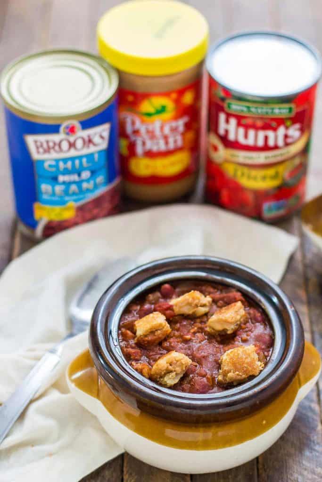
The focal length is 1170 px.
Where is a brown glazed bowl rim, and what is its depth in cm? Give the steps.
Position in the image: (184, 400)
Edges: (90, 337), (303, 347)
Apparent size = sqrt((303 - 90)^2 + (347 - 337)^2) = 213 px
True size: about 12.7 cm
Distance from the camera = focal length * true size / apparent size = 1170 * 12.7 / 213 = 69.8 cm
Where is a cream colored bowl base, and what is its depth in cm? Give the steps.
Position in the image: (186, 456)
Edges: (80, 404), (272, 444)
Apparent size = sqrt((272 - 80)^2 + (444 - 404)^2) = 196 px
True size: about 11.5 cm
Distance from the camera = focal length * true size / apparent size = 1170 * 11.5 / 196 = 68.6 cm
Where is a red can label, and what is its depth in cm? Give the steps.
Position in the image: (258, 153)
Edges: (259, 102), (259, 217)
Apparent size = 217 - 102 = 115 px
True size: about 8.6 cm
Distance from the camera = focal length * true size / apparent size = 1170 * 8.6 / 115 = 87.5 cm
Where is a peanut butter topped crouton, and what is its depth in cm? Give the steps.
Position in the image: (239, 365)
Edges: (217, 380), (257, 354)
Apparent size = sqrt((257 - 217)^2 + (380 - 354)^2) = 48 px
True size: about 2.8 cm
Distance from the camera = focal length * true size / apparent size = 1170 * 2.8 / 48 = 68.2 cm
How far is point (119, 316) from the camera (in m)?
0.723
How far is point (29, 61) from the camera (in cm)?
87.5
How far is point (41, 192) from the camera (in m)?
0.862
